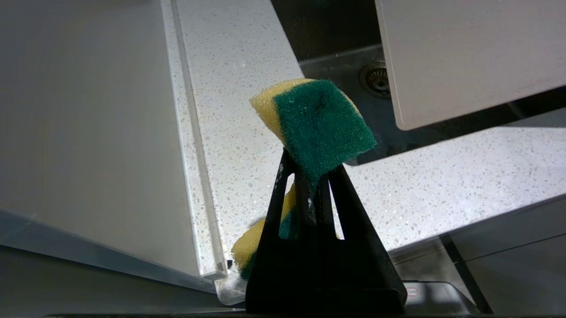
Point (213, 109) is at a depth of 393 mm.
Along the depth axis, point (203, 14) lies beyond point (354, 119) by 384 mm.
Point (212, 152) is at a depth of 365 mm.
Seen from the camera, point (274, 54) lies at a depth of 435 mm.
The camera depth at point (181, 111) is 348 mm.
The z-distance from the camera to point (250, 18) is 471 mm.
